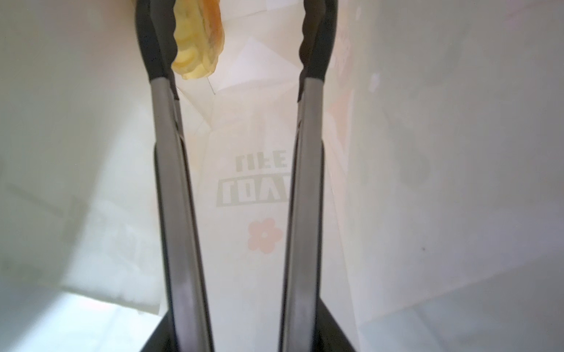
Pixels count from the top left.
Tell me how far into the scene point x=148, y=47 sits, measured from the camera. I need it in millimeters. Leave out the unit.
79
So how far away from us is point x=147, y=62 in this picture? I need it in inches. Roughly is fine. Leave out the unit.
3
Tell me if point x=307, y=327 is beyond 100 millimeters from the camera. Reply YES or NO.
NO.
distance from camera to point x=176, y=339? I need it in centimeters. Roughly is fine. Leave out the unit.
6
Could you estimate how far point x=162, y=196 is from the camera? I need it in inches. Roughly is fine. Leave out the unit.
3
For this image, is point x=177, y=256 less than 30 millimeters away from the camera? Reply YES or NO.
NO.
